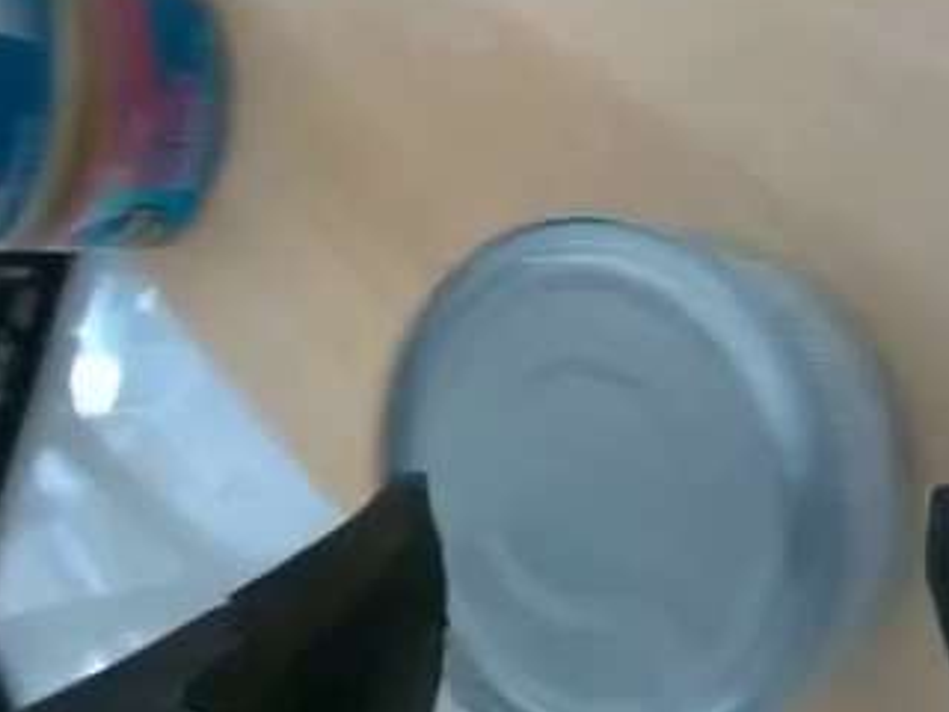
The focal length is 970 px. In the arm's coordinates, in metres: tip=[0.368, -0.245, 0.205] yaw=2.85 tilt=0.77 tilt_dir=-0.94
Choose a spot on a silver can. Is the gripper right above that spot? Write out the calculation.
Silver can: pixel (642, 532)
Spot straight below the gripper: (756, 515)
Gap right in the picture ≈ -0.016 m
Gap up in the picture ≈ -0.003 m
Picture right, in the arm's axes = (cos(yaw), sin(yaw)) = (cos(2.85), sin(2.85)) = (-0.958, 0.287)
Picture up, in the arm's axes = (-sin(yaw), cos(yaw)) = (-0.287, -0.958)
Move = gap right * picture right + gap up * picture up = -0.016 * (-0.958, 0.287) + (-0.003) * (-0.287, -0.958) = (0.016, -0.002) m
Goal = tip + move = (0.368, -0.245) + (0.016, -0.002) = (0.384, -0.247) m
Distance to move = sqrt(0.016^2 + (-0.002)^2) = 0.016 m
Lined up (within 0.02 m)? 0.016 < 0.02, so yes
